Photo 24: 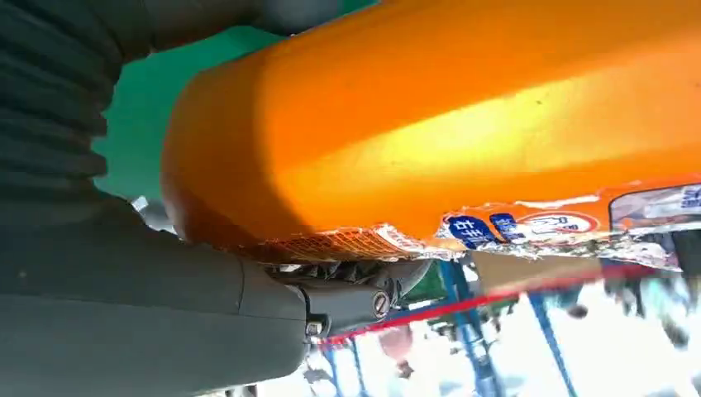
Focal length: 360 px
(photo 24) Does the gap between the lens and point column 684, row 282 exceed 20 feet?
no
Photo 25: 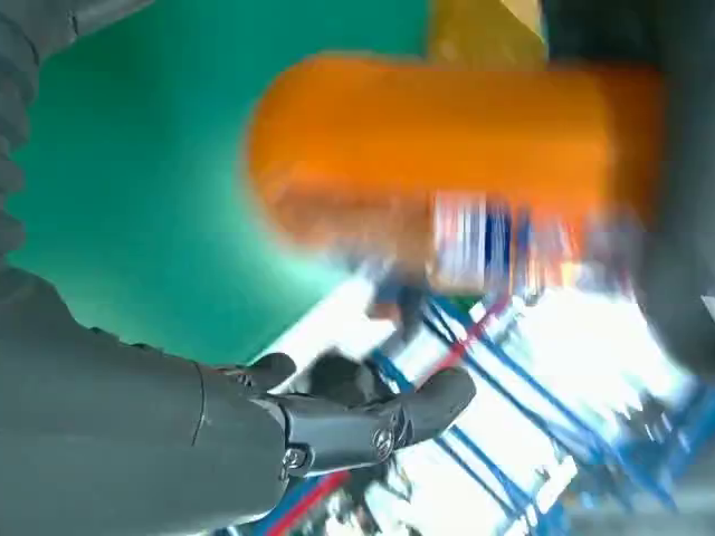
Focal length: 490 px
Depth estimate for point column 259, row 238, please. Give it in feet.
1.9
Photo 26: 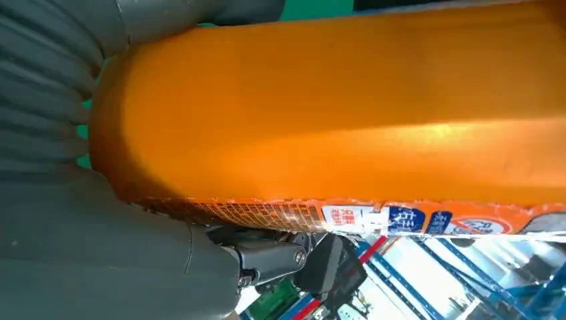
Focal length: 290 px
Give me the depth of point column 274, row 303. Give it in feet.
7.4
